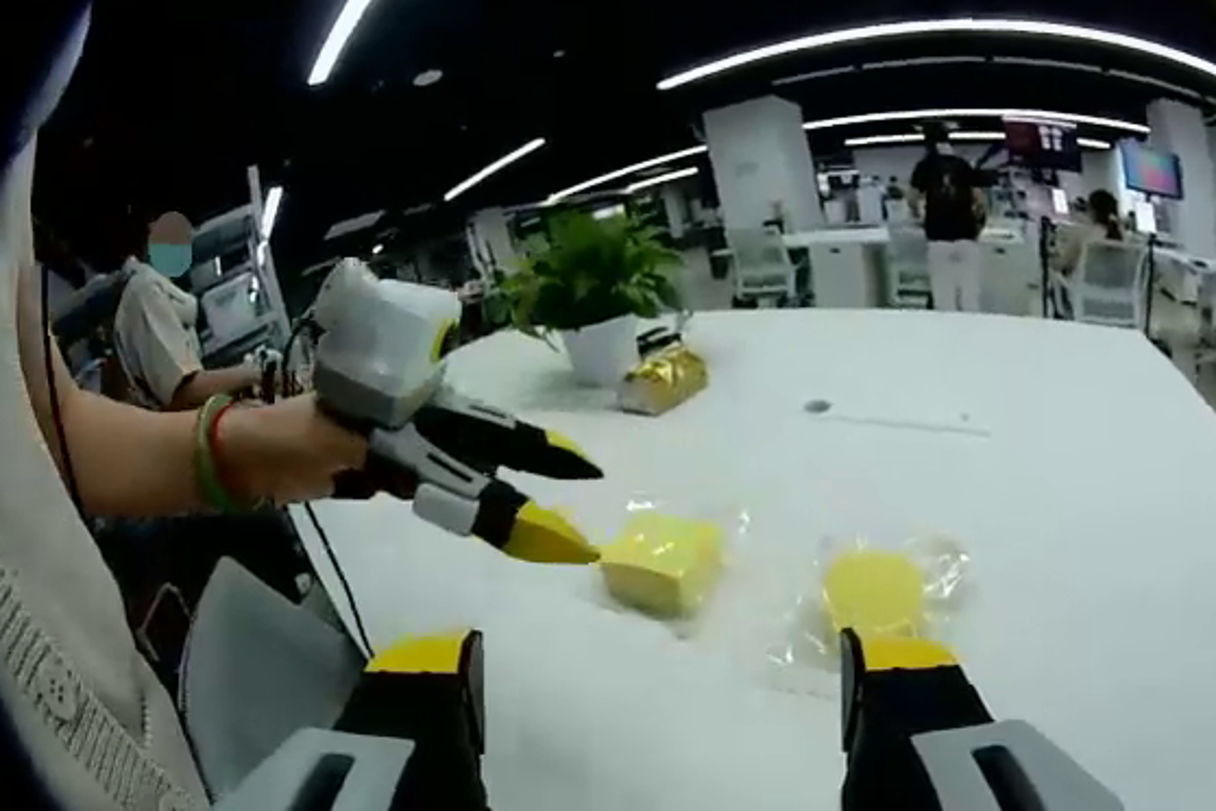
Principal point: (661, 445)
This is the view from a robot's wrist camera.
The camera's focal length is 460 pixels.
### How many inches is the gold packet from the camera along each axis? The axes are x right, y down, z forward; give signed x, y, z.
(0.6, -3.6, 28.6)

### Provide the 3D position vector of the potted plant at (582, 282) in the camera's frame, axes x right, y down, z forward, in inches.
(-5.4, -10.6, 30.7)

